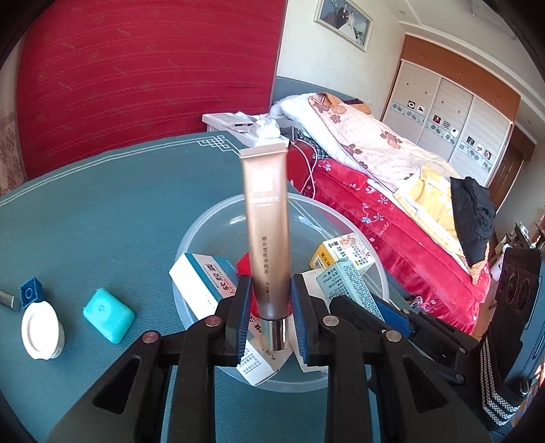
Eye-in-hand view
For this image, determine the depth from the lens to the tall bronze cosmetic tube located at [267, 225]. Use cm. About 11.9 centimetres.
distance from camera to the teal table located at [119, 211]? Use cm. About 24.6 centimetres.
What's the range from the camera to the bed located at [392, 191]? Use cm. About 108.5 centimetres.
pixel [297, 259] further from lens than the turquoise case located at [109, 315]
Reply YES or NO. YES.
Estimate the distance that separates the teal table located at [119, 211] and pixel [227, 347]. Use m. About 0.273 metres.
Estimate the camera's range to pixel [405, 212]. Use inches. About 40.0 inches.
